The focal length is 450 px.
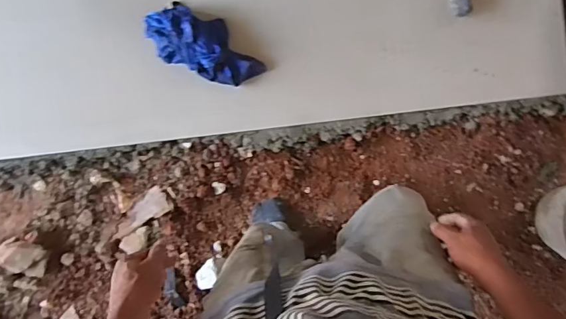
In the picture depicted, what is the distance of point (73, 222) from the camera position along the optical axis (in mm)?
1277

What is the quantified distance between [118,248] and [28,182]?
0.950 feet

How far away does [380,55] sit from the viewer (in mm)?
1278

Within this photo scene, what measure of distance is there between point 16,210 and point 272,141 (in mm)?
694

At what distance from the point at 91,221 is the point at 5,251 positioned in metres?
0.204

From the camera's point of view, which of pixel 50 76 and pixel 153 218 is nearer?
pixel 153 218

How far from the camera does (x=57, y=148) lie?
1.936m

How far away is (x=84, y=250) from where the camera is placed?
1283 mm

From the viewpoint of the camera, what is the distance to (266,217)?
1.313 meters

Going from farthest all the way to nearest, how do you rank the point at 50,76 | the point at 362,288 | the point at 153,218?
the point at 50,76 > the point at 153,218 > the point at 362,288

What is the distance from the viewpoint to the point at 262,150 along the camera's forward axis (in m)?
1.273

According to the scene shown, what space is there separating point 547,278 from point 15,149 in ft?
7.290

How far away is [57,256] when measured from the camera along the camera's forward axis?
50.02 inches

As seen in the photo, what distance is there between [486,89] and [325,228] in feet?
2.038

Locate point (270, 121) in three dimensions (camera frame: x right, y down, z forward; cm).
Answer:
(-3.3, -11.1, 128.7)

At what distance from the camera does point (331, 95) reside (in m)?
1.292

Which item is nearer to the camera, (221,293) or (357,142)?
(221,293)

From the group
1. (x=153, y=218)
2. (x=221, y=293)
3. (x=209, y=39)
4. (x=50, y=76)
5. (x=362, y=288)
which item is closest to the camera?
(x=362, y=288)

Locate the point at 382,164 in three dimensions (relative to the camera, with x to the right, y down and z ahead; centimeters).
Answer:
(29.4, 1.4, 131.2)

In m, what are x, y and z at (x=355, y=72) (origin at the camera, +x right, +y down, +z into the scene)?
(0.215, -0.254, 1.292)

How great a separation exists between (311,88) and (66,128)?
1.115m

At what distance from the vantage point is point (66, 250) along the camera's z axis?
1276mm
